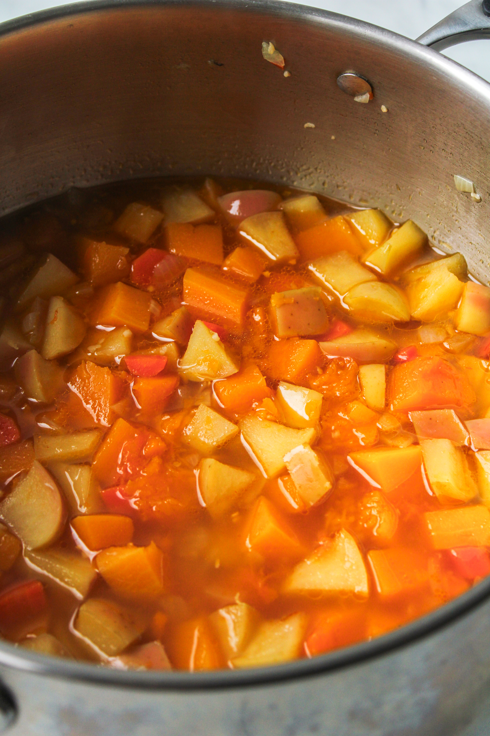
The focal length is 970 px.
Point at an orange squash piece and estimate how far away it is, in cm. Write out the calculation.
Location: (328, 239)
Edges: (296, 243), (355, 236)
Apparent size = √((355 - 296)² + (243 - 236)²) = 59 px
True size ≈ 2.7 cm
Distance = focal length · true size / apparent size = 970 · 2.7 / 59 = 44.4 cm
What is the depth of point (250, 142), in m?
0.454
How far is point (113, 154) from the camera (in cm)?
45.3
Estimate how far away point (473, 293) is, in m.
0.421
